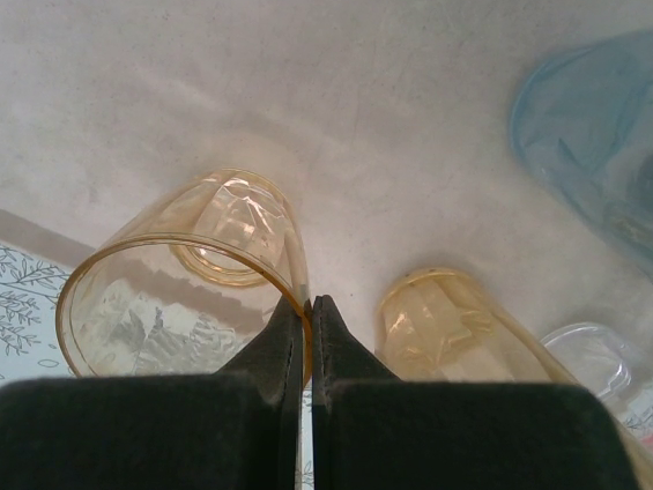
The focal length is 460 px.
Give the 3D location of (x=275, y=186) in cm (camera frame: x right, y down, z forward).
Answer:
(-2.3, -2.7, 20.7)

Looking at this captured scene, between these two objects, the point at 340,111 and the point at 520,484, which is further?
the point at 340,111

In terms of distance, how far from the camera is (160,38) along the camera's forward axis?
7.08 inches

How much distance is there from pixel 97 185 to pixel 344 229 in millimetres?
114

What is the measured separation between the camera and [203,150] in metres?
0.198

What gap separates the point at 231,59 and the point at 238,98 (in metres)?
0.016

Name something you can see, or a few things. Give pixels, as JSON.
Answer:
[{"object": "short amber glass", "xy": [176, 304]}]

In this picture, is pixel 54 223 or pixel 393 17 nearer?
pixel 393 17

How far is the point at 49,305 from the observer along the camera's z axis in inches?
8.98

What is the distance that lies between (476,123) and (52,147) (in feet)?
0.609

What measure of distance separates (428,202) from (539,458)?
188mm

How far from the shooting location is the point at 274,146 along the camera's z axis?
199 mm

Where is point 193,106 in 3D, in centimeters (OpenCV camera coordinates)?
(-5.6, -5.9, 19.1)

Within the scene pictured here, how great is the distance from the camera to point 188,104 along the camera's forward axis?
19.0 centimetres

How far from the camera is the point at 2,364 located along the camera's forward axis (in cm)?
24.1

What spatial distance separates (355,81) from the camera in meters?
0.190

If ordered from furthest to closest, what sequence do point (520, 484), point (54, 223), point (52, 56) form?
point (54, 223)
point (52, 56)
point (520, 484)

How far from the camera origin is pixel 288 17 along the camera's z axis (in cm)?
18.0
